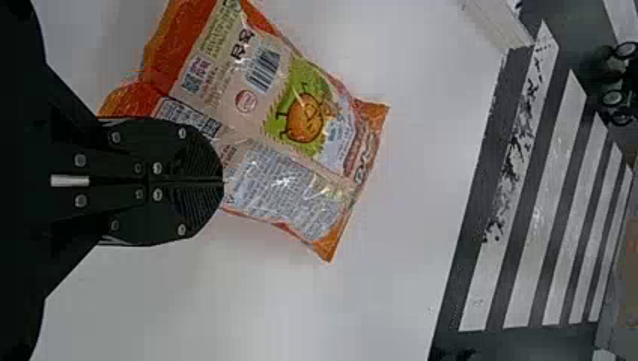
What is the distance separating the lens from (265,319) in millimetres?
331

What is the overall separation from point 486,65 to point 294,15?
0.36 meters

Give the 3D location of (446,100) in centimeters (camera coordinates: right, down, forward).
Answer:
(17.5, -11.3, 46.7)

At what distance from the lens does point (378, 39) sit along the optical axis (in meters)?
0.37

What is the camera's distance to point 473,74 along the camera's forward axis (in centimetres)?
49.9

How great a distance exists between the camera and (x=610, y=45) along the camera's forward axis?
329.1 centimetres

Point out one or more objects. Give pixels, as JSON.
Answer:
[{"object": "barcode", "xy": [262, 69]}]

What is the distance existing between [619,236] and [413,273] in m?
6.05

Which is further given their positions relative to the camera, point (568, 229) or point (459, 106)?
point (568, 229)

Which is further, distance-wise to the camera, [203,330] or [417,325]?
[417,325]

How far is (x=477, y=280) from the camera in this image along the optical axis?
223.4cm

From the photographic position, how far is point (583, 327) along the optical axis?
4205mm

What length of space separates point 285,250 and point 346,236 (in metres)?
0.08

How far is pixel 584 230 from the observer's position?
3675 millimetres

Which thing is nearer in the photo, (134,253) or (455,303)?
(134,253)

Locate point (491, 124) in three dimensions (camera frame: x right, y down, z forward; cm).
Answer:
(105.8, -34.9, 206.0)

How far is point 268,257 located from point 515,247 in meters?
2.75

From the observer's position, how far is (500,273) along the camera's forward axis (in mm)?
2446
